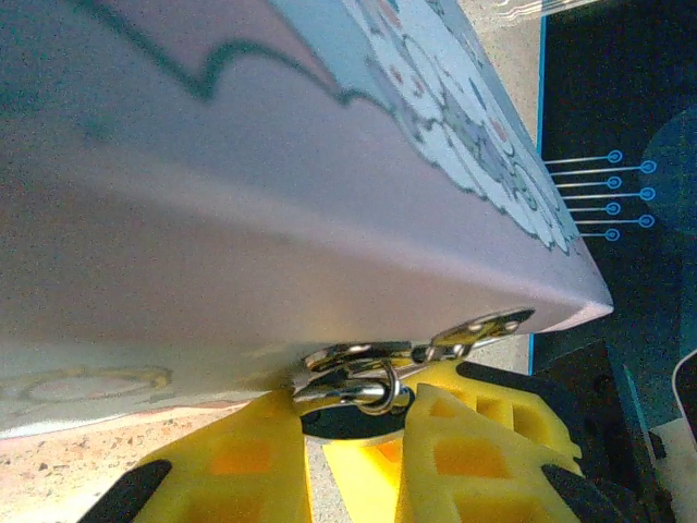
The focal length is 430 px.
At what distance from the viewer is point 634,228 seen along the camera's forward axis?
1.889 feet

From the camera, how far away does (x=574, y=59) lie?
0.635 meters

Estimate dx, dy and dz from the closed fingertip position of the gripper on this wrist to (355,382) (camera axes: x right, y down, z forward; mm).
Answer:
(0, -12, -15)

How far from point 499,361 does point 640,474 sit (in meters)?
0.366

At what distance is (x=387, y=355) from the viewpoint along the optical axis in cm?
8.0

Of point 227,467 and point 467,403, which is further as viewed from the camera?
point 467,403

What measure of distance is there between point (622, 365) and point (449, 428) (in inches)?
4.20

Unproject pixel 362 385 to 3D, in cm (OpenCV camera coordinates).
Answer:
(0.3, 2.3, 7.8)

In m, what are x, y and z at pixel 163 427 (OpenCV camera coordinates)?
(-0.064, 0.058, 0.146)

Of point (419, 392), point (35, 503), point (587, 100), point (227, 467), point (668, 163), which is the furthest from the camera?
point (587, 100)

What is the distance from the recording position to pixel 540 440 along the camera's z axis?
0.118 metres

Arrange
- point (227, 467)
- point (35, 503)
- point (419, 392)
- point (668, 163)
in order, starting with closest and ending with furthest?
1. point (227, 467)
2. point (419, 392)
3. point (35, 503)
4. point (668, 163)

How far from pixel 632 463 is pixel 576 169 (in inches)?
23.45

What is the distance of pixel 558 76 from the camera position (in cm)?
64.7

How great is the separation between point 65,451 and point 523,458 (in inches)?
4.95

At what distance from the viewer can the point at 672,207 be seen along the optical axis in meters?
0.552

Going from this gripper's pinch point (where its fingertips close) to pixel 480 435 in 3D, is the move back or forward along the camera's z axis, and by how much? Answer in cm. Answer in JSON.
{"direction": "back", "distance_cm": 2.3}

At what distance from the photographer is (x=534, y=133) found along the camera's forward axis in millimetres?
579

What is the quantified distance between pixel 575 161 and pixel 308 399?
0.667 metres

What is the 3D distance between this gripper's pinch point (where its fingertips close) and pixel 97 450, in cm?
9.0

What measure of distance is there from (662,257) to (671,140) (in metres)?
0.157

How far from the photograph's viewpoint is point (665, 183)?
0.558m

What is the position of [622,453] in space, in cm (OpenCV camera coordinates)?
(8.1, 5.7, 12.4)

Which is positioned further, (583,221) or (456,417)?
(583,221)

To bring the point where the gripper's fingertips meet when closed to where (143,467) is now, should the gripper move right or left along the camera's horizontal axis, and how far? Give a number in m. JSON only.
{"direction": "left", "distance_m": 0.031}

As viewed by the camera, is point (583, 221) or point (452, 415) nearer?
point (452, 415)

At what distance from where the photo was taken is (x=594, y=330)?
59.5cm
